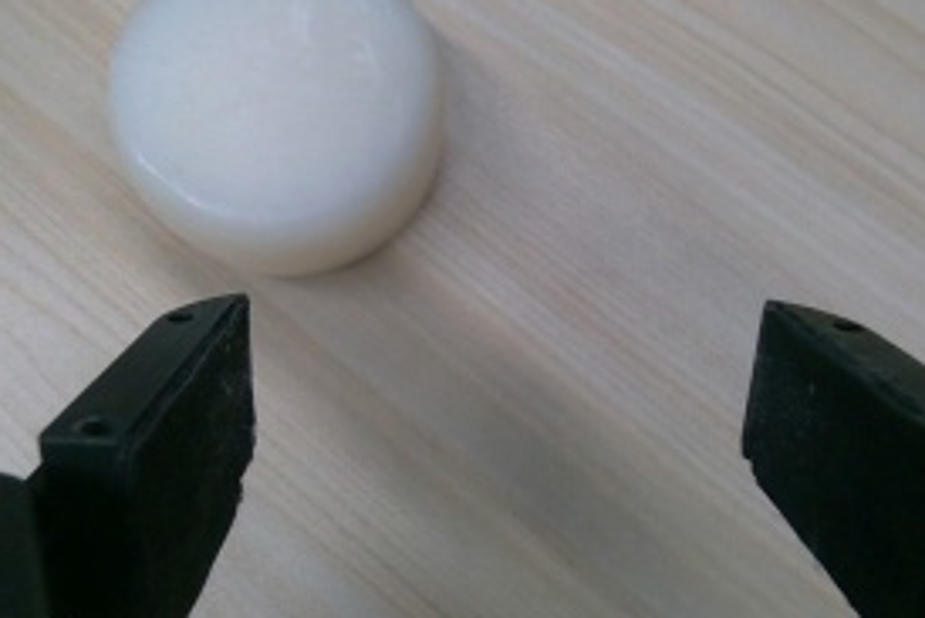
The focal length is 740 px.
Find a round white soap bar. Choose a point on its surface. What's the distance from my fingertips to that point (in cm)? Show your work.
Where the fingertips would meet: at (485, 329), depth ≈ 11.2 cm
Round white soap bar: at (278, 99), depth ≈ 13.5 cm
Ahead = object depth − fingertip depth = 13.5 − 11.2 = 2.3 cm
Right of the fingertips ≈ -3.6 cm
Down from the fingertips ≈ -4.1 cm
Straight-line distance = √(ahead² + right² + down²) = √(2.3² + (-3.6)² + (-4.1)²) = 5.9 cm
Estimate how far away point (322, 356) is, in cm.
16.2
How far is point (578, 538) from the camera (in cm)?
15.5
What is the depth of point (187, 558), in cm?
7.6
